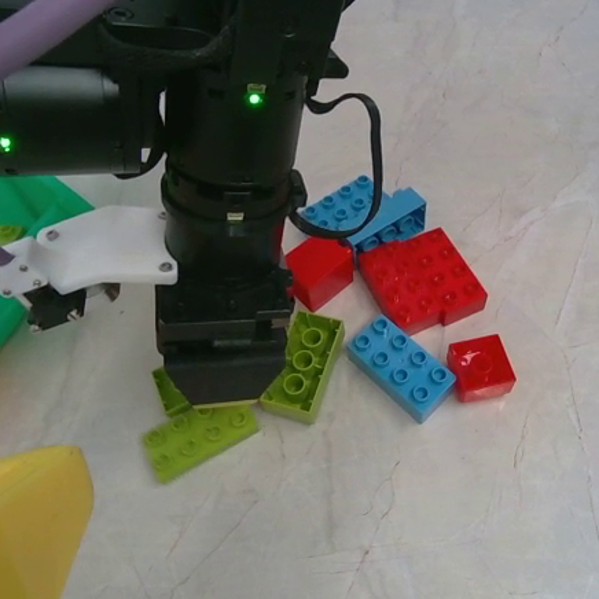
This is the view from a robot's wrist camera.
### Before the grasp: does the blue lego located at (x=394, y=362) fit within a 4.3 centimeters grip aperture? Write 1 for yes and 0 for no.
1

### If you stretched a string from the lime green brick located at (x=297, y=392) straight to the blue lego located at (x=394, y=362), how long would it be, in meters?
0.062 meters.

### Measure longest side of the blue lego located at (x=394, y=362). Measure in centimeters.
6.2 centimeters.

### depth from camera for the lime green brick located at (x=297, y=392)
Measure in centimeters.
32.7 centimeters.

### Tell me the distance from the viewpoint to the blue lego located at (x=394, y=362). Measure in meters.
0.326 meters.

